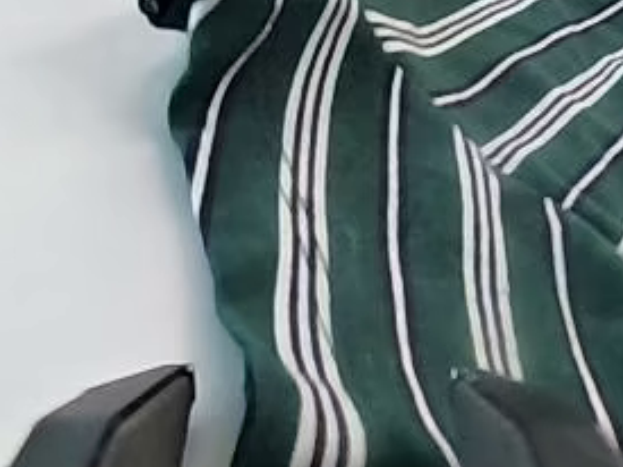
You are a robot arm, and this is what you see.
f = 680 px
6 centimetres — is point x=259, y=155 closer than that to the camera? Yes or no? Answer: no
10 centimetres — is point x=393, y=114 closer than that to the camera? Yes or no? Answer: no
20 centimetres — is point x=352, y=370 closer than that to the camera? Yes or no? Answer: yes
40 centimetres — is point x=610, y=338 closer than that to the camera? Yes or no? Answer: yes
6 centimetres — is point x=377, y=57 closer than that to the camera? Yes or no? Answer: no
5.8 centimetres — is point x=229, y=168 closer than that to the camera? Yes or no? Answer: no
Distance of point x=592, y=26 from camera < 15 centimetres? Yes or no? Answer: no
